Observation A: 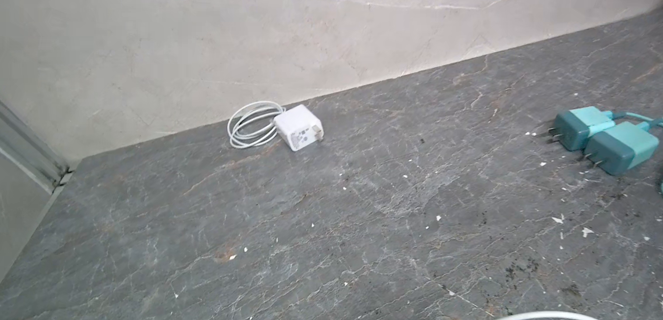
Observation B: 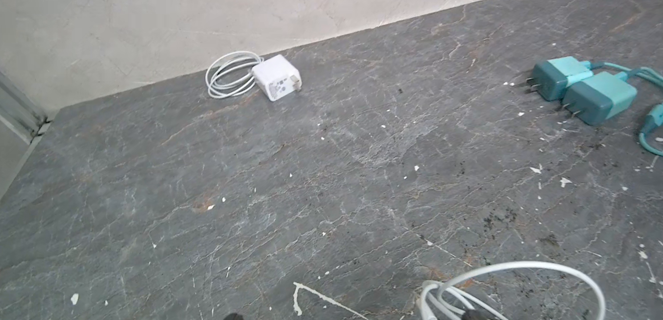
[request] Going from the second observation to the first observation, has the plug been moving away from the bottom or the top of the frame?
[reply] The top
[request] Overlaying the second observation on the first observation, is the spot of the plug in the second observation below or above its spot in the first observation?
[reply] Above
